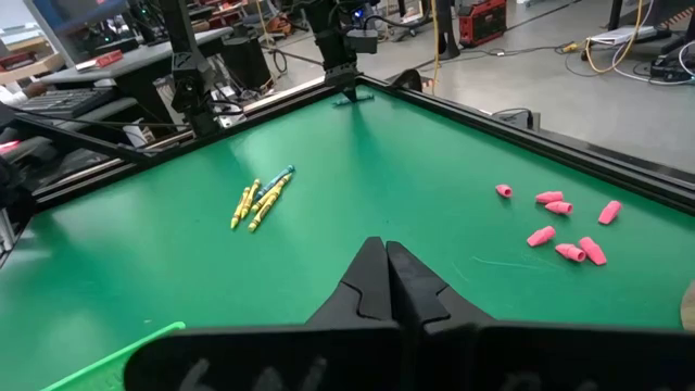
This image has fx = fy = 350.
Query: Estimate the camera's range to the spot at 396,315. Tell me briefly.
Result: It's 8.2 cm away.
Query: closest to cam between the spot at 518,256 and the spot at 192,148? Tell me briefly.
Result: the spot at 518,256
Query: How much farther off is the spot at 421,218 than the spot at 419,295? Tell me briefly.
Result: 34.1 cm, approximately.
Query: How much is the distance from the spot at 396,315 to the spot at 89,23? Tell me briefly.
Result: Approximately 213.4 cm.
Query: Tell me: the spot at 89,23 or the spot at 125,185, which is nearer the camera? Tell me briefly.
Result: The spot at 125,185 is the nearer one.
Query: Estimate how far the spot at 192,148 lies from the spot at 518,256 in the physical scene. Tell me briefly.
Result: That's roughly 67.7 cm.
